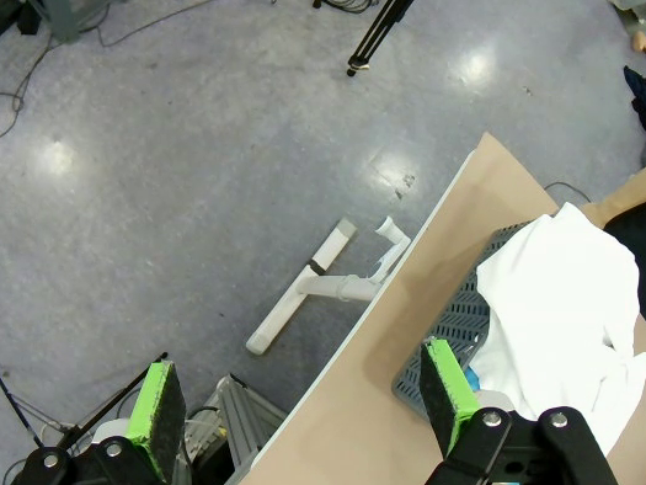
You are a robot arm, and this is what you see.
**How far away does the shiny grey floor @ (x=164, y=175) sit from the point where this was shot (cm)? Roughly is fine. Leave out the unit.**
132

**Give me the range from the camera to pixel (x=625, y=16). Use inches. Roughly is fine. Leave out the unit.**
85

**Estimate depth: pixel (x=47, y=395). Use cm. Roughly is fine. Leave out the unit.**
117

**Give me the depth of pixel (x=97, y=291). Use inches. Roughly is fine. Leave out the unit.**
49

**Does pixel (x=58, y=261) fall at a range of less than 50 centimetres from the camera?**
No.

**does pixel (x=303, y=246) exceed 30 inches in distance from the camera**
Yes.

